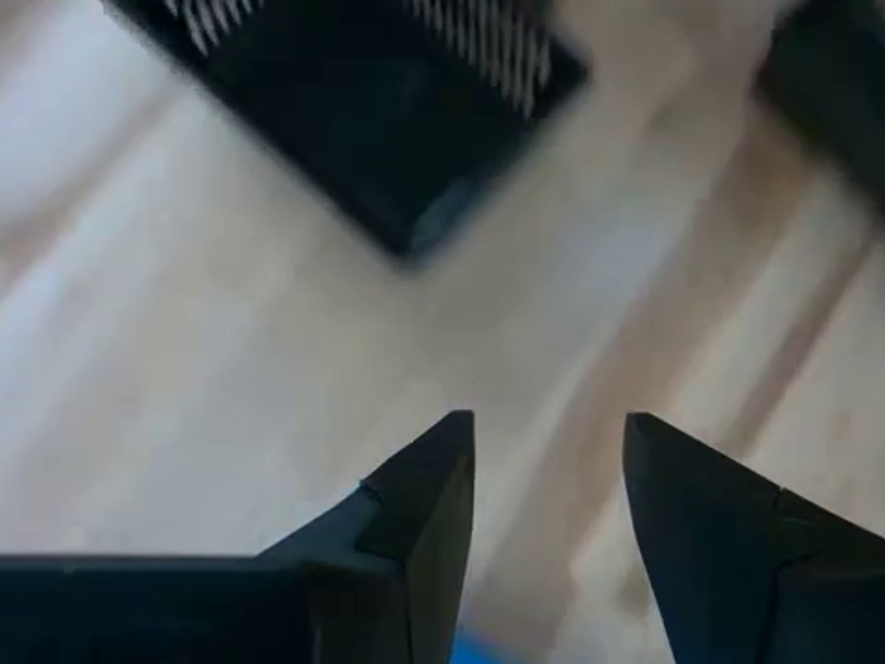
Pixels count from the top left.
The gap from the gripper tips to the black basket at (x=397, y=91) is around 22.5 centimeters.
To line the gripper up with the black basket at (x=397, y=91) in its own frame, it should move 6.2 centimeters left and 6.9 centimeters up.
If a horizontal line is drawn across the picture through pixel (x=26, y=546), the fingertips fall above it.
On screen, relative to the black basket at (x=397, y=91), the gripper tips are lower.
